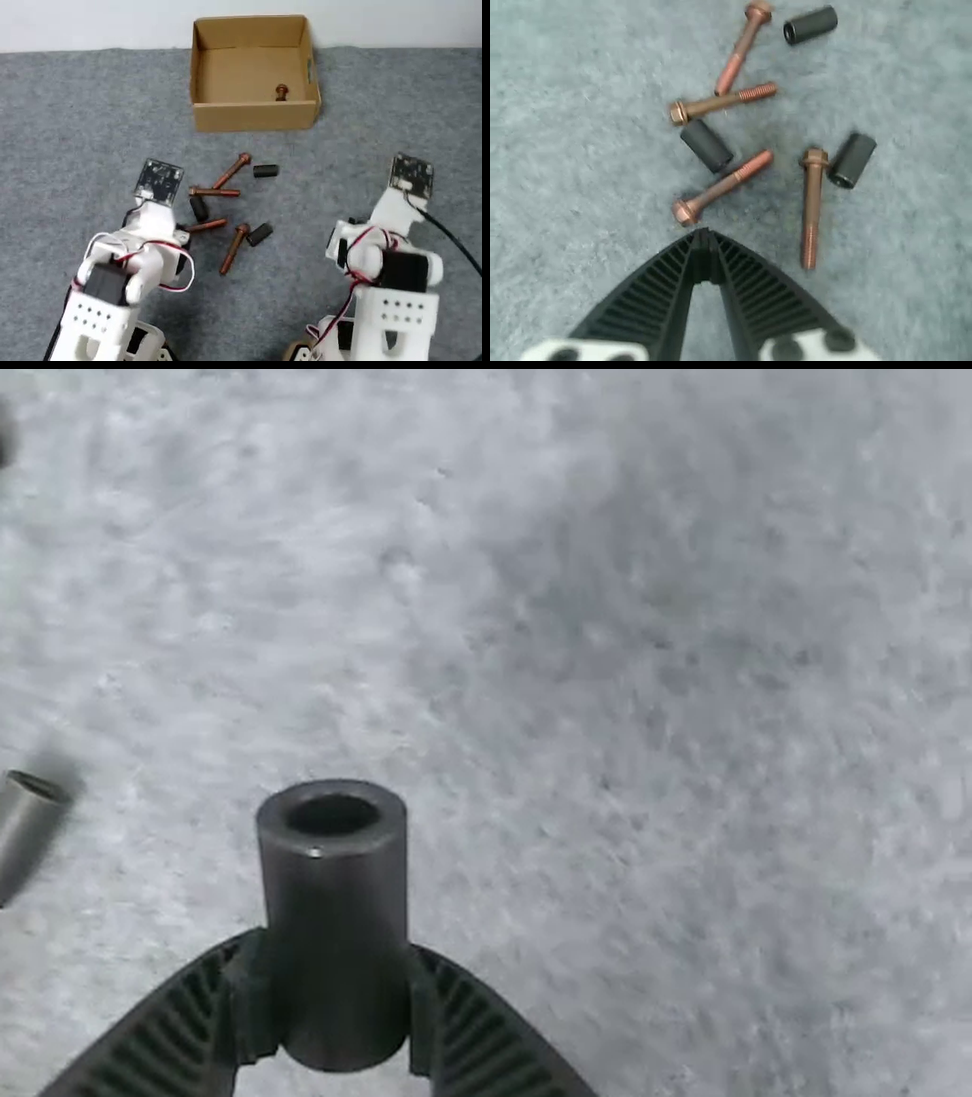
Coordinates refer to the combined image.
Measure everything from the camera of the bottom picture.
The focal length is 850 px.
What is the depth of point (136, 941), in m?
0.236
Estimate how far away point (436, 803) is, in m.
0.226
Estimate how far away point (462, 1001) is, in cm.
11.5
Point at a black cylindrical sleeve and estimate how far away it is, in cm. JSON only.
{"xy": [329, 906], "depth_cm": 10.8}
